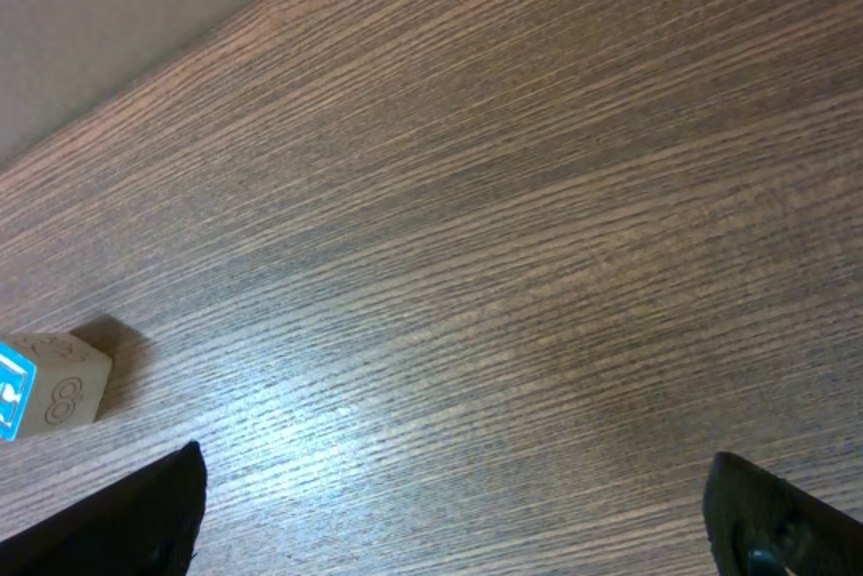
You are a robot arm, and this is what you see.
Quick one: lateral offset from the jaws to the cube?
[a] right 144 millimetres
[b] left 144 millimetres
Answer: b
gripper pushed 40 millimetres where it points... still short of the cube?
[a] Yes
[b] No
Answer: a
